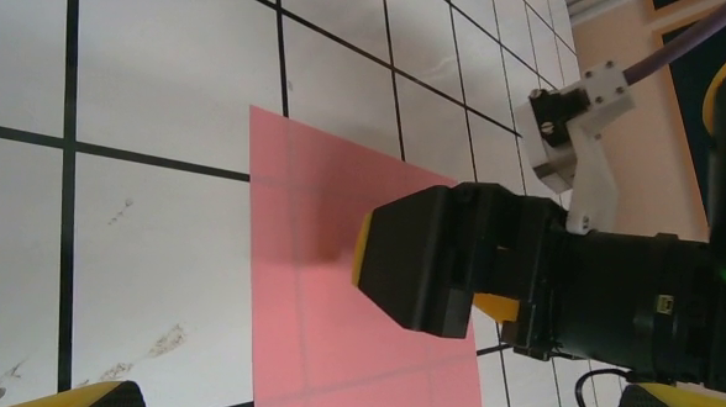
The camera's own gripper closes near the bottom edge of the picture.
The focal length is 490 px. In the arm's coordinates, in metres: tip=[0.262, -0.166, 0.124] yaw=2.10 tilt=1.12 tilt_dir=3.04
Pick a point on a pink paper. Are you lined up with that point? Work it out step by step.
Pink paper: at (367, 402)
Going straight down, the gripper lands at: (116, 405)
Gap right in the image ≈ 0.127 m
Gap up in the image ≈ 0.002 m
Image right, in the arm's axes = (cos(yaw), sin(yaw)) = (cos(2.10), sin(2.10)) = (-0.505, 0.863)
Image up, in the arm's axes = (-sin(yaw), cos(yaw)) = (-0.863, -0.505)
Move = gap right * image right + gap up * image up = 0.127 * (-0.505, 0.863) + 0.002 * (-0.863, -0.505) = (-0.066, 0.109) m
Goal = tip + move = (0.262, -0.166) + (-0.066, 0.109) = (0.196, -0.057) m
Distance to move = sqrt((-0.066)^2 + 0.109^2) = 0.127 m
Lined up (within 0.02 m)? 0.127 >= 0.02, so no
